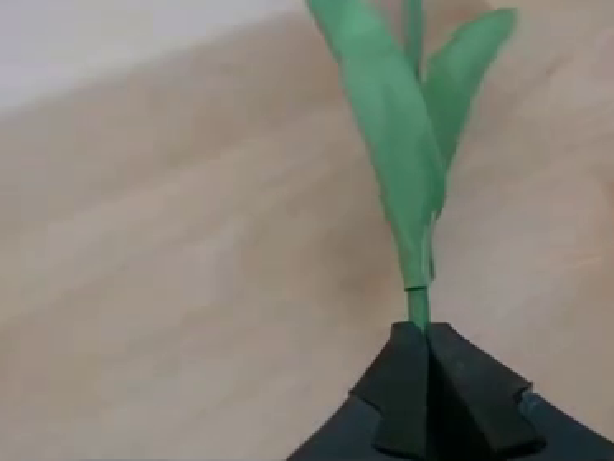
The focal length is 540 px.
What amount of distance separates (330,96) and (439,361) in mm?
123

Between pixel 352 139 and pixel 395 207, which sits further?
pixel 352 139

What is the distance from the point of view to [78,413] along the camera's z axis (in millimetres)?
133

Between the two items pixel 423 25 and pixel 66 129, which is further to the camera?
pixel 423 25

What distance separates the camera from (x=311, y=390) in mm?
135

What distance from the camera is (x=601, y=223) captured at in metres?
0.161

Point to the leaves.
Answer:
(398,123)

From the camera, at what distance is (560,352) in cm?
13.9

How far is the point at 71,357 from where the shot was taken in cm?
14.0

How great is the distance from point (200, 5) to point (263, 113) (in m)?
0.056

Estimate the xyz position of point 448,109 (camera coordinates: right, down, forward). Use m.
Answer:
(0.039, -0.033, 0.147)

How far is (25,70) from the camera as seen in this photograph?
18.8 cm

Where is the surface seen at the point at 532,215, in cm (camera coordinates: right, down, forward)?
(7.1, -0.5, 16.2)

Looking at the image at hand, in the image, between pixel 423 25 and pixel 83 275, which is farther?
pixel 423 25

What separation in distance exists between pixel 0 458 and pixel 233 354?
56 mm

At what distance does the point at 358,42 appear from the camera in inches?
5.17

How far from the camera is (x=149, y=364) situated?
0.139 metres

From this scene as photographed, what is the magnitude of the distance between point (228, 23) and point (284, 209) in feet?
0.267
